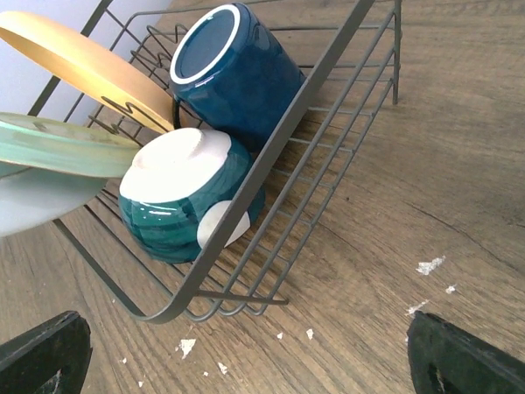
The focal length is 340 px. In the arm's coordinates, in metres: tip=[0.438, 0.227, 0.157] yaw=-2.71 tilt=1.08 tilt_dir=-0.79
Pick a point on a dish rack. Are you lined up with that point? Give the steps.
Dish rack: at (230, 282)
Where the gripper would land, going straight down: (379, 376)
Offset right in the picture ≈ -0.049 m
Offset up in the picture ≈ 0.041 m
Picture right, in the arm's axes = (cos(yaw), sin(yaw)) = (cos(-2.71), sin(-2.71)) = (-0.908, -0.418)
Picture up, in the arm's axes = (-sin(yaw), cos(yaw)) = (0.418, -0.908)
Move = offset right · picture right + offset up · picture up = -0.049 · (-0.908, -0.418) + 0.041 · (0.418, -0.908) = (0.062, -0.017) m
Goal = tip + move = (0.438, 0.227) + (0.062, -0.017) = (0.500, 0.210) m
Length of the move = √(0.062² + (-0.017)²) = 0.064 m
Lined up (within 0.02 m)? 0.064 ≥ 0.02, so no
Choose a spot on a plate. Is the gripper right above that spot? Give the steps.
Plate: at (14, 203)
Where the gripper would land, going straight down: (379, 376)
Offset right in the picture ≈ -0.202 m
Offset up in the picture ≈ 0.109 m
Picture right, in the arm's axes = (cos(yaw), sin(yaw)) = (cos(-2.71), sin(-2.71)) = (-0.908, -0.418)
Picture up, in the arm's axes = (-sin(yaw), cos(yaw)) = (0.418, -0.908)
Move = offset right · picture right + offset up · picture up = -0.202 · (-0.908, -0.418) + 0.109 · (0.418, -0.908) = (0.229, -0.015) m
Goal = tip + move = (0.438, 0.227) + (0.229, -0.015) = (0.667, 0.212) m
Length of the move = √(0.229² + (-0.015)²) = 0.229 m
Lined up (within 0.02 m)? 0.229 ≥ 0.02, so no
